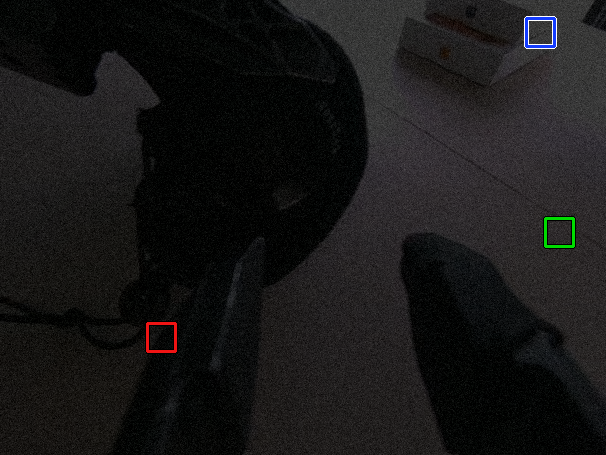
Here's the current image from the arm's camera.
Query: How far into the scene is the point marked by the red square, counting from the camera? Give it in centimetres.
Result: 6.4
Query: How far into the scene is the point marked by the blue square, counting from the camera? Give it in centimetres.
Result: 34.7
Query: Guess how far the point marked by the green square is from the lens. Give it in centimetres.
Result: 21.2
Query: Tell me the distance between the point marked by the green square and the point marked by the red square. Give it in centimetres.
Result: 22.8
